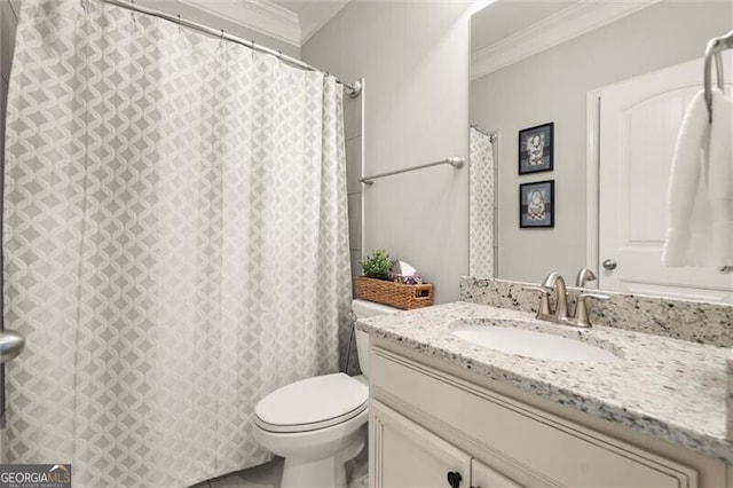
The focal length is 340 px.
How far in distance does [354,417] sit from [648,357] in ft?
3.04

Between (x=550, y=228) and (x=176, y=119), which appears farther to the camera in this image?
(x=176, y=119)

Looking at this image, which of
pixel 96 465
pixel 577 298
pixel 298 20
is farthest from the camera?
pixel 298 20

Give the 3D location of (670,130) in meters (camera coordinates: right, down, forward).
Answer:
(0.76, -0.29, 0.85)

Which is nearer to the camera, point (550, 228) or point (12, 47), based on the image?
point (550, 228)

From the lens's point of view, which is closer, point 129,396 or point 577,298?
point 577,298

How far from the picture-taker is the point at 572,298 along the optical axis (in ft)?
3.30

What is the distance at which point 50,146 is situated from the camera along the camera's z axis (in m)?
1.16

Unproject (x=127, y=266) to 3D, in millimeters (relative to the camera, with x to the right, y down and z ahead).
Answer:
(-910, 85, 1291)

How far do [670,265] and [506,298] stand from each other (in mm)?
570

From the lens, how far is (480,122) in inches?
50.3

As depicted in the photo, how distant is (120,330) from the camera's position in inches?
50.5

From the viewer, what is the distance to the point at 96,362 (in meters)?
1.25

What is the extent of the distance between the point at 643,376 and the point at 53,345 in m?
1.67

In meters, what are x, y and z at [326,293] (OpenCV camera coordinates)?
(-0.21, 0.26, 1.77)

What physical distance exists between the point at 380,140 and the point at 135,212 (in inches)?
44.7

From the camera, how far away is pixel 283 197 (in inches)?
63.8

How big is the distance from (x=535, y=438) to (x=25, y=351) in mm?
1526

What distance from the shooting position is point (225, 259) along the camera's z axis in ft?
4.80

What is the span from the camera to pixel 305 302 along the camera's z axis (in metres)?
1.69

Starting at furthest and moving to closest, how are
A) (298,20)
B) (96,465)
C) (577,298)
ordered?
(298,20)
(96,465)
(577,298)

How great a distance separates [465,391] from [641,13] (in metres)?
1.09

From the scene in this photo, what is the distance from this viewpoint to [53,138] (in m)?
1.16
